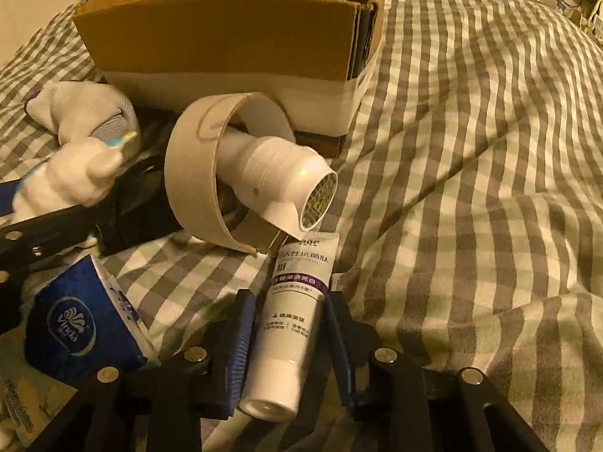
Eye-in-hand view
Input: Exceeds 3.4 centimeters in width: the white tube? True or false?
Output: false
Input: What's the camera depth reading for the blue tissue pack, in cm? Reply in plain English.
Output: The estimated depth of the blue tissue pack from the camera is 8 centimeters.
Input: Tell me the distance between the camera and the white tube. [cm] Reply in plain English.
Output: The camera sees the white tube at a depth of 10 centimeters.
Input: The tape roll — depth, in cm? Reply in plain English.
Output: The range from the camera to the tape roll is 11 centimeters.
